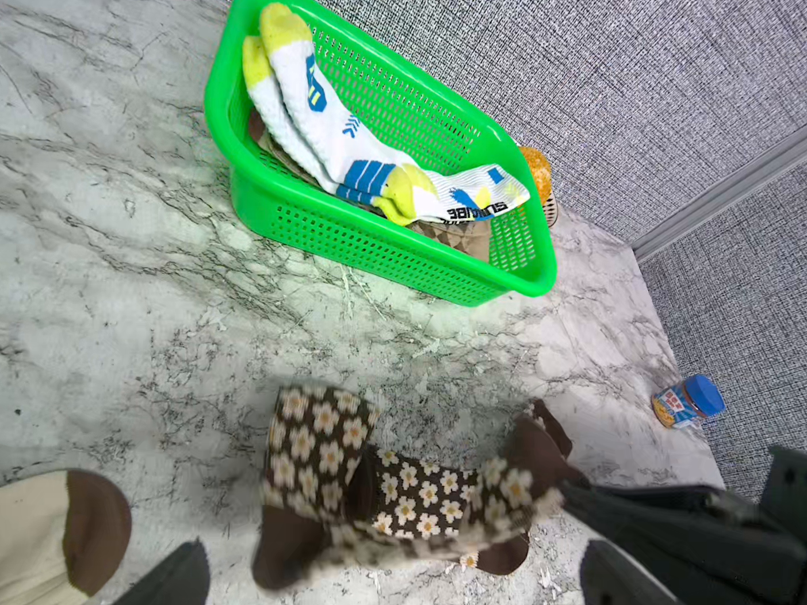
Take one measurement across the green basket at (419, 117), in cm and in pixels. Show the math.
Real size ≈ 36.3 cm
Edge pixels: (211, 72), (554, 281)
Size in the image = √((554 − 211)² + (281 − 72)²) = 402 px
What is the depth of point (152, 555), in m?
0.229
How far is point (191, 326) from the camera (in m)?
0.294
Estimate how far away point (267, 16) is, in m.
0.314
